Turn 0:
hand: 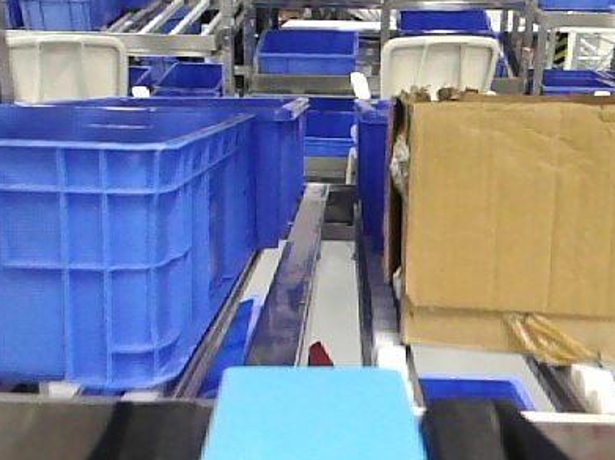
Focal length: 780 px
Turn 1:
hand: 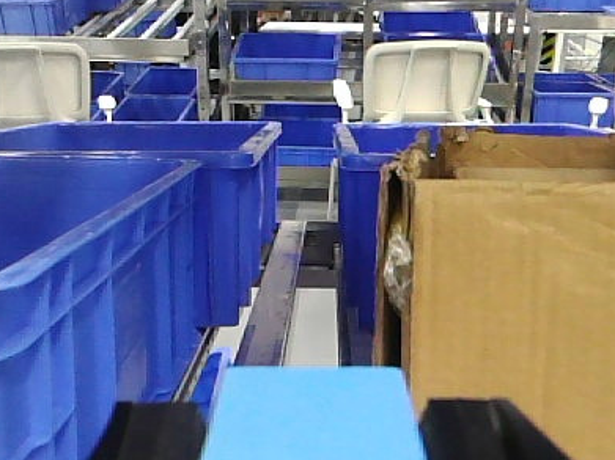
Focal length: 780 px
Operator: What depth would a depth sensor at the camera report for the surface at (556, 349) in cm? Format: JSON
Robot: {"result_cm": 37.5}
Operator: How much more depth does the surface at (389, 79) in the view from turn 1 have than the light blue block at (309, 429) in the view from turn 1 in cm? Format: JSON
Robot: {"result_cm": 218.3}
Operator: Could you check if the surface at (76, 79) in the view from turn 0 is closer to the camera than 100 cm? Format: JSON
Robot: {"result": false}
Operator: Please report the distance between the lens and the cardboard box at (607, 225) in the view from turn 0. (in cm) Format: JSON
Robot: {"result_cm": 53.0}
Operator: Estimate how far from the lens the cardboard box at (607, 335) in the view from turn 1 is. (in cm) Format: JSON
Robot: {"result_cm": 37.1}
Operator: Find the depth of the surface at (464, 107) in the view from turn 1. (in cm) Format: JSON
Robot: {"result_cm": 231.0}
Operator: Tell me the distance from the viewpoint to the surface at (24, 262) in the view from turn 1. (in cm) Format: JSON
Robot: {"result_cm": 30.7}
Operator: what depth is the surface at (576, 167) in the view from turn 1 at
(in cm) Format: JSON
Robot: {"result_cm": 63.6}
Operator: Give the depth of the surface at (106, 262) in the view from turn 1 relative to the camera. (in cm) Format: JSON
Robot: {"result_cm": 40.0}
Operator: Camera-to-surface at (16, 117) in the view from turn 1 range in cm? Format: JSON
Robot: {"result_cm": 219.0}
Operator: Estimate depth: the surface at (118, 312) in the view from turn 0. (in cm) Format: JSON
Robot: {"result_cm": 48.9}
